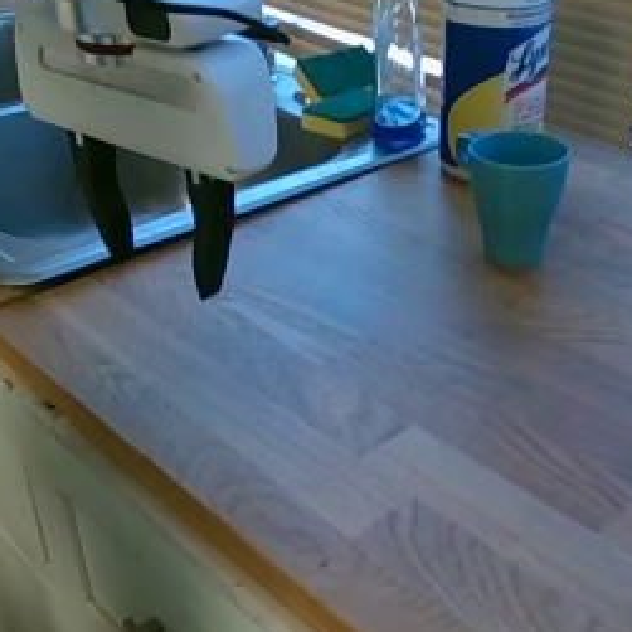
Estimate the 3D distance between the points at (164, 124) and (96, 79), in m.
0.061
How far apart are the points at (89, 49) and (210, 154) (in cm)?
9.3
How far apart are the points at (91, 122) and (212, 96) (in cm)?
12.5
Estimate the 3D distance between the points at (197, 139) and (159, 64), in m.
0.047
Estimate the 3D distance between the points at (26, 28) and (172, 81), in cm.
12.7
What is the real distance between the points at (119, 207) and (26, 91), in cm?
9.4
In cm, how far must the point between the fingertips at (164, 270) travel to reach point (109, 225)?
4.9
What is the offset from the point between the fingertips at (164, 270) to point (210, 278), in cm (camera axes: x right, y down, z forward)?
3.8, 0.7, -3.3
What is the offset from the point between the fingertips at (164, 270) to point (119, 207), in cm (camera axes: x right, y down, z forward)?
-3.2, -4.3, 0.2
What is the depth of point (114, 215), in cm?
68.1
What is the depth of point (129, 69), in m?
0.587
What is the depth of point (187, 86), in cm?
56.4
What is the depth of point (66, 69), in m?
0.623
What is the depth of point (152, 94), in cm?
58.3
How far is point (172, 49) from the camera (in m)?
0.544
